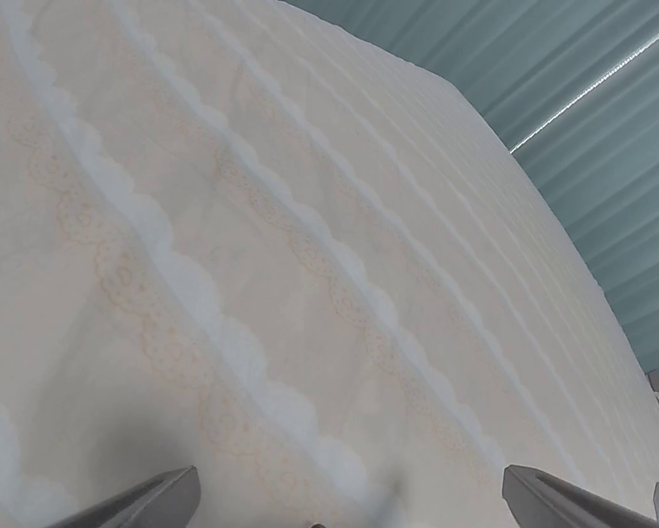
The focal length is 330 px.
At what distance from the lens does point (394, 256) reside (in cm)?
20.8

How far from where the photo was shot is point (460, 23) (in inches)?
50.70

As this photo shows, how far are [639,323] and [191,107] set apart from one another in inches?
75.28

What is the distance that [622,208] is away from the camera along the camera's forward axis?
1.131 metres

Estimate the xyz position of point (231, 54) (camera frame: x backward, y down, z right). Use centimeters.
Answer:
(-24.1, -16.6, -7.8)

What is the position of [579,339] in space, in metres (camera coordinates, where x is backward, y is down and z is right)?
(-0.404, 0.102, 0.369)

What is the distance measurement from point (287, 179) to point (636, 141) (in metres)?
1.598

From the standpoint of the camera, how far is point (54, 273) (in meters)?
0.089

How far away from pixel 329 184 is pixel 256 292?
0.341ft

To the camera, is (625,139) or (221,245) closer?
(221,245)

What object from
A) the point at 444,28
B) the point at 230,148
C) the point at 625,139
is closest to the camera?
the point at 230,148

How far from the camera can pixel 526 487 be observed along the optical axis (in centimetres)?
6.9

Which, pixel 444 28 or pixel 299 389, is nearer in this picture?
pixel 299 389

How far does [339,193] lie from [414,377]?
12.0 cm

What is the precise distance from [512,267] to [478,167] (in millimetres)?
246

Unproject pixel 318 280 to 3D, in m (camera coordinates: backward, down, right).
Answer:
(-0.157, 0.008, -0.005)

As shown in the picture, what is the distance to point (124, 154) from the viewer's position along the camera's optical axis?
0.435ft

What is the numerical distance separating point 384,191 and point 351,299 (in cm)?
11.7

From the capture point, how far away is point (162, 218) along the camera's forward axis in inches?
4.93

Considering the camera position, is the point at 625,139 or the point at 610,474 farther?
the point at 625,139

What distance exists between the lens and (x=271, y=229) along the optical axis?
0.158 m

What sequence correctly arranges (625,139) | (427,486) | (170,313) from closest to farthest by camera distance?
(170,313), (427,486), (625,139)

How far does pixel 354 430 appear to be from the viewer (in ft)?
0.409
